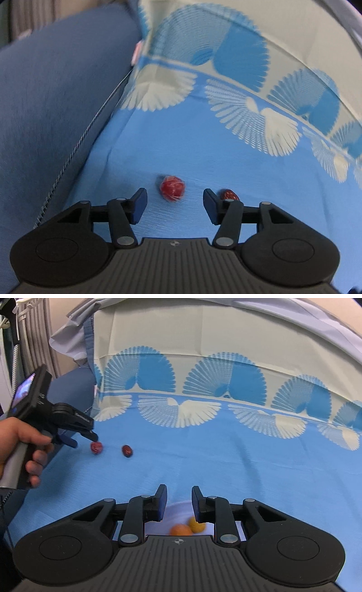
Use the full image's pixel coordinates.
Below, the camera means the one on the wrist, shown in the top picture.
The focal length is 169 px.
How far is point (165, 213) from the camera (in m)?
0.209
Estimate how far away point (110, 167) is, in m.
0.223
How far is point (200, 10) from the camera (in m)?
0.239
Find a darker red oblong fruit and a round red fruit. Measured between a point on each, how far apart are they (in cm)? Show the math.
Darker red oblong fruit: at (228, 194), depth ≈ 22.5 cm
Round red fruit: at (172, 187), depth ≈ 20.5 cm
Gap across the image ≈ 8.1 cm
Depth gap = 22.5 - 20.5 = 2.0 cm
Total distance = √(gap across the image² + depth gap²) = √(8.1² + 2.0²) = 8.3 cm
